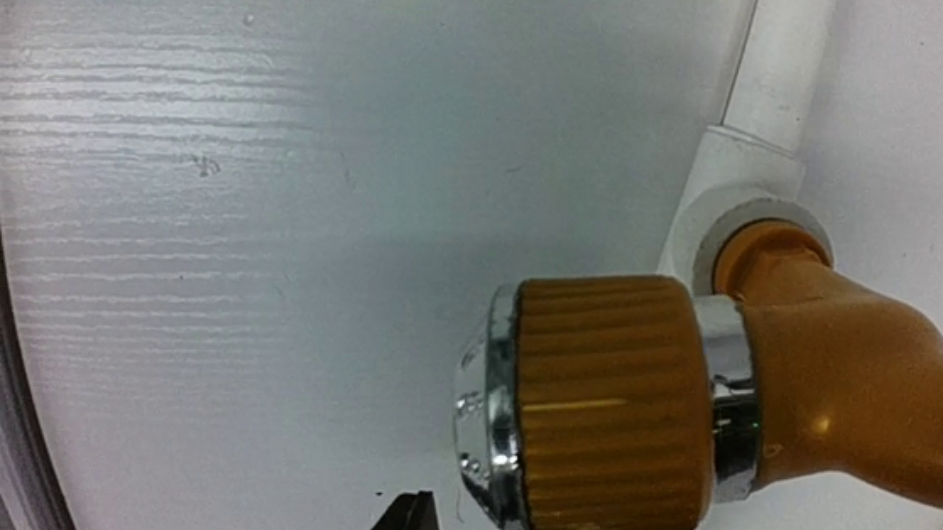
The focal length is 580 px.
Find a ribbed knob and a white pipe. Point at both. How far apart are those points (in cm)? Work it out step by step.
Ribbed knob: pixel (614, 383), depth ≈ 6.5 cm
White pipe: pixel (768, 108), depth ≈ 15.8 cm
Offset across the image ≈ 7.9 cm
Depth offset = 15.8 − 6.5 = 9.3 cm
Straight-line distance = √(offset across the image² + depth offset²) = √(7.9² + 9.3²) = 12.2 cm
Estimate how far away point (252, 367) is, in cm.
15.6
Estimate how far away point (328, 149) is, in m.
0.148
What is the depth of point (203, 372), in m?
0.152
